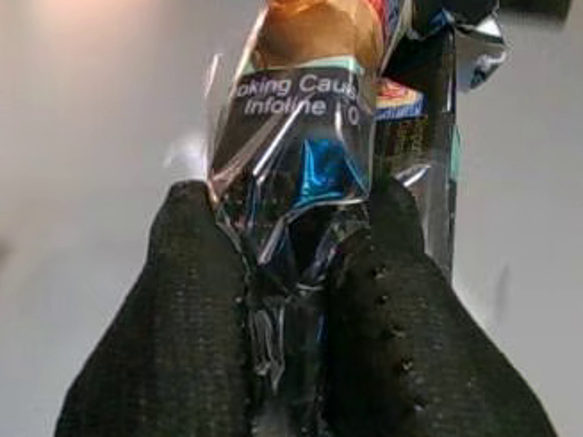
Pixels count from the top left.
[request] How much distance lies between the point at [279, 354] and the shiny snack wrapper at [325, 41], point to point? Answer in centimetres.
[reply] 4.1 centimetres.
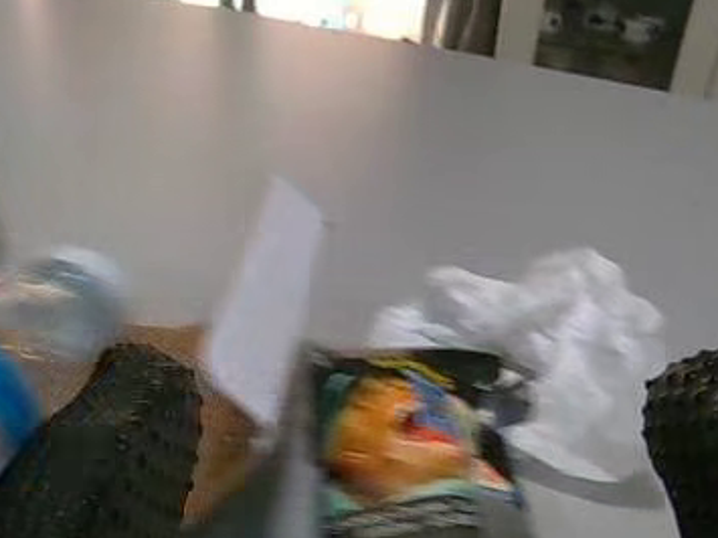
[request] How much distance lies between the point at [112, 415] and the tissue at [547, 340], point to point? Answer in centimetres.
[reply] 17.7 centimetres.
